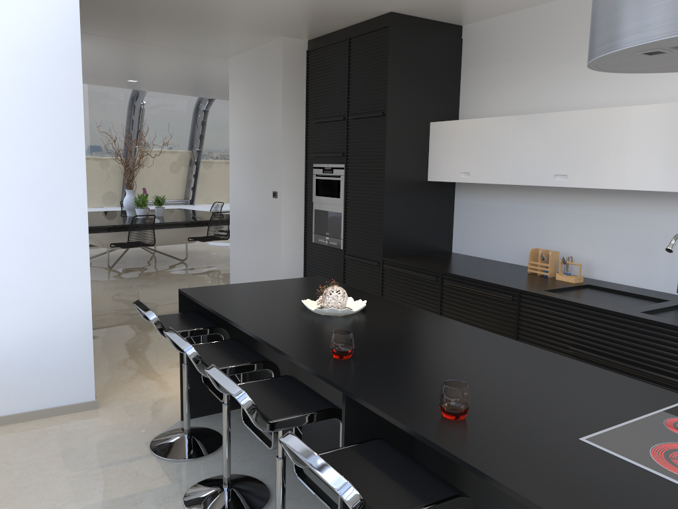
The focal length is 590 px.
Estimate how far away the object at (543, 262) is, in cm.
435.3
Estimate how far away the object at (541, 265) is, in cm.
440.1
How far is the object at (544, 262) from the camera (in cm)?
434.7
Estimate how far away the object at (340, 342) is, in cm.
238.1
